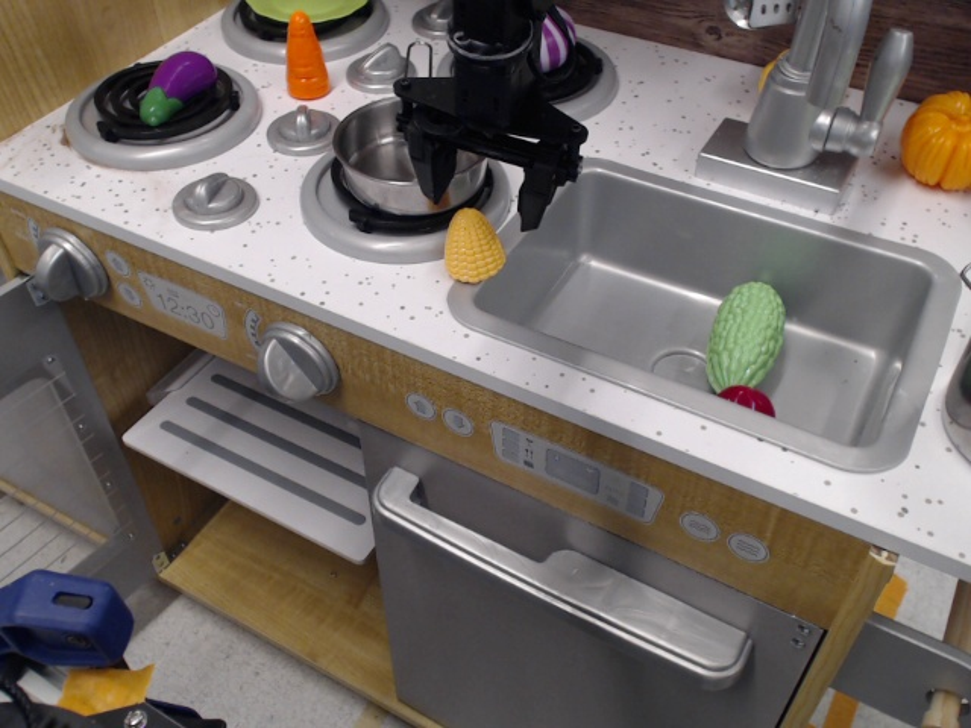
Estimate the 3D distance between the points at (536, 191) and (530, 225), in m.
0.028
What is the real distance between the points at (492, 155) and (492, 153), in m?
0.001
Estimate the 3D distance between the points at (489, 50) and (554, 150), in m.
0.066
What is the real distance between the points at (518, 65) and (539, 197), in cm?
7.1
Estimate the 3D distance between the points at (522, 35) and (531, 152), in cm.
6.5
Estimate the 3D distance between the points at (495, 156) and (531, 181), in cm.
2.6
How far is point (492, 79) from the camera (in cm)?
43.4
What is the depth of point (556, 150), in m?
0.465
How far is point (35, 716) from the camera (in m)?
0.263
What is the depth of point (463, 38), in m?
0.423
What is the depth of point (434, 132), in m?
0.481
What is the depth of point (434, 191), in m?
0.511
